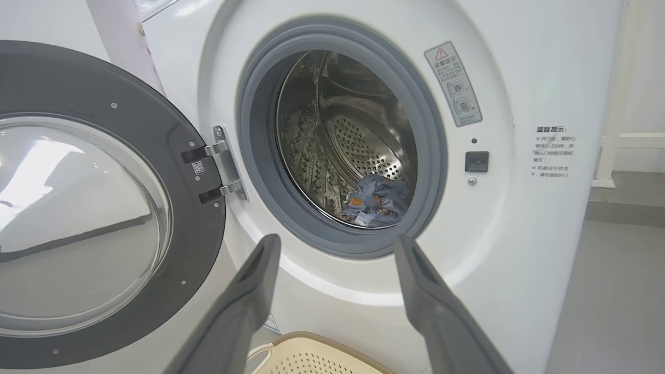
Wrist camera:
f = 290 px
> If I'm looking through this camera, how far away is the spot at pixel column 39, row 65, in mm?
That's 356 millimetres.
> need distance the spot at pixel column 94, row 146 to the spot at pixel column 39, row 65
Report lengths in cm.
Roughly 11.7 centimetres in a straight line.
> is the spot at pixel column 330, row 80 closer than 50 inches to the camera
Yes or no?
Yes
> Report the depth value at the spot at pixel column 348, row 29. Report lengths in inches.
Estimated at 13.0 inches.
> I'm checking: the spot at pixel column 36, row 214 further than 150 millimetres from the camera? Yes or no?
Yes
